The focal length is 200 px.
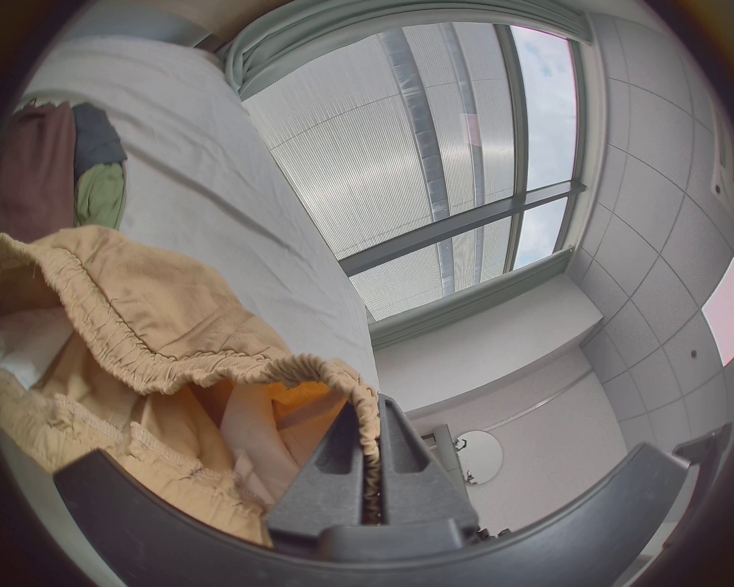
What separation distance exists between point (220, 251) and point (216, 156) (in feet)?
1.050

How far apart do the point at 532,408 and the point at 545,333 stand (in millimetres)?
1001

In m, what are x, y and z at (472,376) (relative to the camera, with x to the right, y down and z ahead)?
(1.079, 0.843, 1.766)

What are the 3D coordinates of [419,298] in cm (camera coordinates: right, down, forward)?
(54.0, 5.3, 194.6)

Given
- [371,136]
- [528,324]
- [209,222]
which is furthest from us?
[528,324]

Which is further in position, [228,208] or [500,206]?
[500,206]

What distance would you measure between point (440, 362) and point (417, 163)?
184.6 cm

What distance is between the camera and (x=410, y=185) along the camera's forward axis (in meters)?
1.221

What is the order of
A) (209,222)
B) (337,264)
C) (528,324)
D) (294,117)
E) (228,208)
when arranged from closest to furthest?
(209,222) → (228,208) → (294,117) → (337,264) → (528,324)

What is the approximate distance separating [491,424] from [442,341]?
1297 mm

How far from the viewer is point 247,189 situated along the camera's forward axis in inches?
21.11

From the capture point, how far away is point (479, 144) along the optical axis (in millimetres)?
1034

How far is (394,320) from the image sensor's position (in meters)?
1.950

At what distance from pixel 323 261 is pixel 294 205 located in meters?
0.337

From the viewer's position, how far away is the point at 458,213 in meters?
1.438

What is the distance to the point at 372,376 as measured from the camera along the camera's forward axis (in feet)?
3.826

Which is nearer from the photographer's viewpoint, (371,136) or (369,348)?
(371,136)

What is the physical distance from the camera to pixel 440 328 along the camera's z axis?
7.085 ft

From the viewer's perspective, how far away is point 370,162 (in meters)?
1.066

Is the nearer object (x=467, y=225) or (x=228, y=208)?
(x=228, y=208)

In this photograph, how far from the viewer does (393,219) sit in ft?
4.605

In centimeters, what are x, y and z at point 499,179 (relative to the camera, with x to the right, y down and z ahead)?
(105.7, -90.3, 125.6)

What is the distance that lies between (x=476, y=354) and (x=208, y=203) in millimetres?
2312
